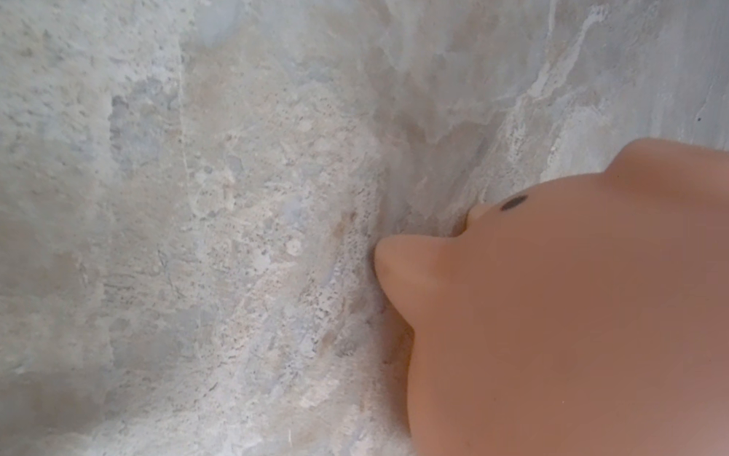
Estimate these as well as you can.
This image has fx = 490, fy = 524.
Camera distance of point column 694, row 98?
Estimated at 45.9 cm.
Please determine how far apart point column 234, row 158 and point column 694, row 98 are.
43.2 cm
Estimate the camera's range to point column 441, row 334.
It's roughly 14.2 cm from the lens.
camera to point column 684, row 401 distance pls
The depth is 11.3 cm.
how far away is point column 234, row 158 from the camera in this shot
Approximately 11.9 cm.
